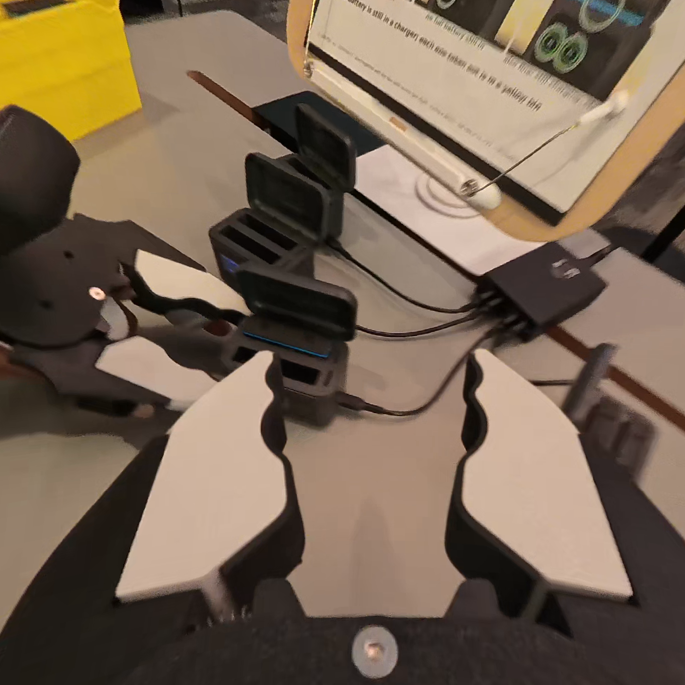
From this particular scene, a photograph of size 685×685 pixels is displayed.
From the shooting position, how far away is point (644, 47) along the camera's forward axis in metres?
0.212

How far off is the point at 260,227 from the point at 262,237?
0.022 meters

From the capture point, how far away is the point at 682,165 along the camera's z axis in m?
1.920

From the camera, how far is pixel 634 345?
1.095ft

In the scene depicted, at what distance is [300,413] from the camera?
0.267 meters

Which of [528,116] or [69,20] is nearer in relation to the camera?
[528,116]

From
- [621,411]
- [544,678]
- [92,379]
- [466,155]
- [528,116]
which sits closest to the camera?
[544,678]

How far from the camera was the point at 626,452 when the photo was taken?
0.213m

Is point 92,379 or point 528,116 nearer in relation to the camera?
point 92,379

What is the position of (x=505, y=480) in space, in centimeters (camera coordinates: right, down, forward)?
(3.3, 2.8, 7.3)

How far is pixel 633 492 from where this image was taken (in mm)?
68

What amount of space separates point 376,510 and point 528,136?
26.2 centimetres

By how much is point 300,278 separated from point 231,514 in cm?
17.8

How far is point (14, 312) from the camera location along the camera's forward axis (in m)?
0.196

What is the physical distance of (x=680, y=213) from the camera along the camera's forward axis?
1.171 m

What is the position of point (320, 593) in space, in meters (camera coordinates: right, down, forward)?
(-0.012, 0.146, 0.213)

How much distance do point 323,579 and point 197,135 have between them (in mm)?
484

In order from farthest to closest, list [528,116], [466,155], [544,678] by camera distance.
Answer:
1. [466,155]
2. [528,116]
3. [544,678]

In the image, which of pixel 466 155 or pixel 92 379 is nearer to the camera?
pixel 92 379

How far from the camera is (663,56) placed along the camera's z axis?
0.207m

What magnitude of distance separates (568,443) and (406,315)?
0.266m

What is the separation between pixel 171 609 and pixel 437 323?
309 millimetres

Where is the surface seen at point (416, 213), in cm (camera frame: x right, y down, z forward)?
(8.1, -13.3, 42.2)
